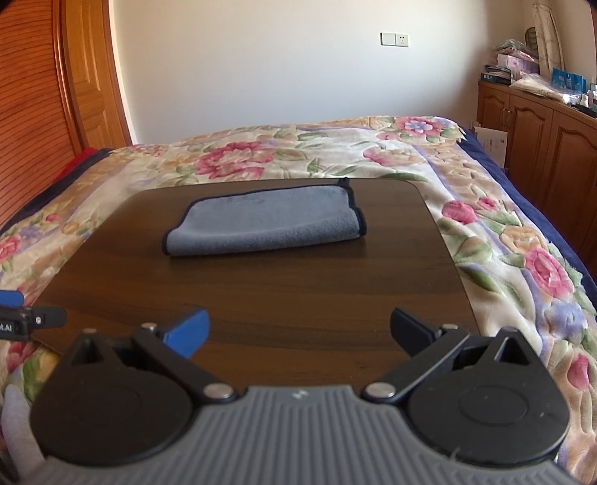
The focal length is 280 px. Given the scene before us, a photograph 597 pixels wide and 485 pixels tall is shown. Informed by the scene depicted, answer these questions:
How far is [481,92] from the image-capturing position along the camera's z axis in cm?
119.8

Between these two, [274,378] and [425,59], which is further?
[425,59]

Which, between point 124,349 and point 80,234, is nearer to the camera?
point 124,349

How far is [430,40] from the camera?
3.661 feet

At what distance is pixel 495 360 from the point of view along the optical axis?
0.06 meters

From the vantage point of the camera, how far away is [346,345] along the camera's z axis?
0.773 feet

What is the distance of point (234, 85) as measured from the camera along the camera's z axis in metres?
1.43

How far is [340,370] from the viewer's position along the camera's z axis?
0.708 ft

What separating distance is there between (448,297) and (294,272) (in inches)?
6.99

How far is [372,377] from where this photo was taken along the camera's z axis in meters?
0.21

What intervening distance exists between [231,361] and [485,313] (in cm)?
26.2

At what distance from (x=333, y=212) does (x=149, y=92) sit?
1803 mm

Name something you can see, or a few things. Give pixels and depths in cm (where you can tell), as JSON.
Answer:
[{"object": "table", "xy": [261, 299], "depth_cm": 28.9}, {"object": "wooden door", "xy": [90, 82], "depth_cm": 110.2}, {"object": "wooden cabinet", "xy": [541, 131]}]

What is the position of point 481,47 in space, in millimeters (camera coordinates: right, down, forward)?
(1074, -1179, 1046)

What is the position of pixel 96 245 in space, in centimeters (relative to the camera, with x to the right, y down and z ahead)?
(-38.0, -0.1, 41.0)

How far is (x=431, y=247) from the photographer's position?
1.101ft

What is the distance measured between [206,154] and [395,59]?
1209 millimetres

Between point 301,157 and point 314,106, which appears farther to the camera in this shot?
point 314,106
